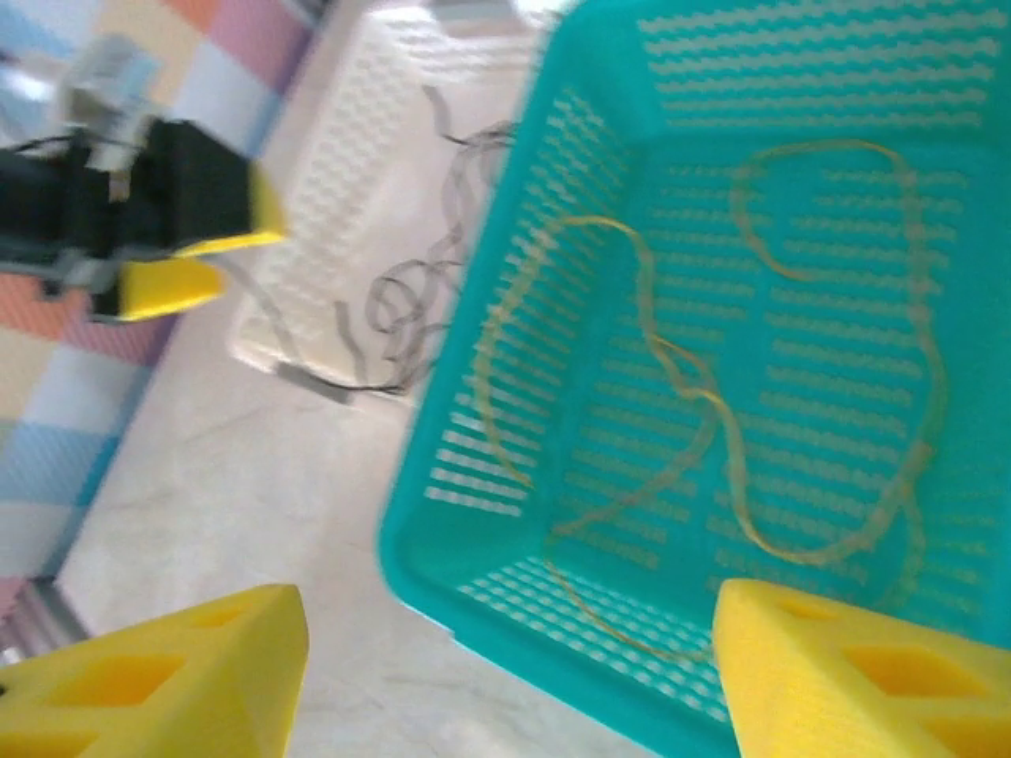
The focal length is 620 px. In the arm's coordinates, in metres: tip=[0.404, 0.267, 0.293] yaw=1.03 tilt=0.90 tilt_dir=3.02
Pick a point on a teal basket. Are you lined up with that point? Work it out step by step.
Teal basket: at (657, 95)
Going straight down, the gripper lands at: (745, 602)
Gap right in the picture ≈ -0.006 m
Gap up in the picture ≈ 0.296 m
Picture right, in the arm's axes = (cos(yaw), sin(yaw)) = (cos(1.03), sin(1.03)) = (0.515, 0.857)
Picture up, in the arm's axes = (-sin(yaw), cos(yaw)) = (-0.857, 0.515)
Move = gap right × picture right + gap up × picture up = -0.006 × (0.515, 0.857) + 0.296 × (-0.857, 0.515) = (-0.257, 0.147) m
Target = tip + move = (0.404, 0.267) + (-0.257, 0.147) = (0.147, 0.414) m
Distance to move = √((-0.257)² + 0.147²) = 0.296 m
Lined up (within 0.02 m)? 0.296 ≥ 0.02, so no
